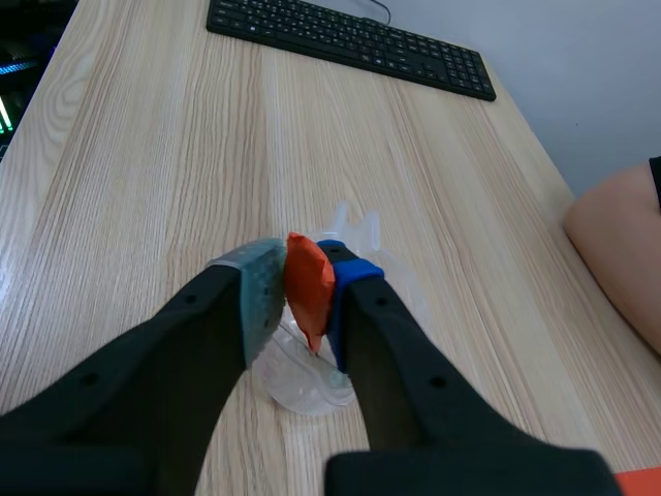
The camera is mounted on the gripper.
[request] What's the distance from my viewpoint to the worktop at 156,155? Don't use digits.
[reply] thirty-five centimetres
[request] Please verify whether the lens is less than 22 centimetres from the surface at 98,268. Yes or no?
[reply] no
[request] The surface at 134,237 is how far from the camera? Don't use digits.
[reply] thirty centimetres
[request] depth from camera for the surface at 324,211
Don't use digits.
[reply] thirty-seven centimetres
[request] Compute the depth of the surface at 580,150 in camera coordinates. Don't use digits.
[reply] seventy centimetres
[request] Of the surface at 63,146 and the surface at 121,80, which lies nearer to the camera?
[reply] the surface at 63,146
